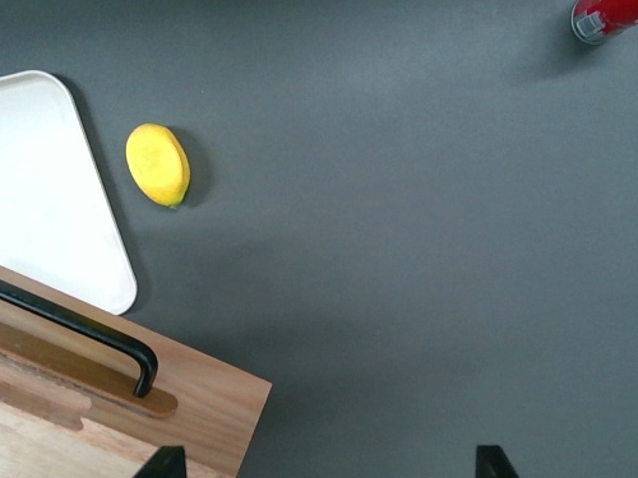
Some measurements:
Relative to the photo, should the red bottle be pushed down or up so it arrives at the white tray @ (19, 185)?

down

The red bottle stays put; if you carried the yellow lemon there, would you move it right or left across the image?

right

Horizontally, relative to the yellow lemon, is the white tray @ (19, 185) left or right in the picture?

left

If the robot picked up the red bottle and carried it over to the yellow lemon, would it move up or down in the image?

down

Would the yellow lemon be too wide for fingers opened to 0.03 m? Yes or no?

yes

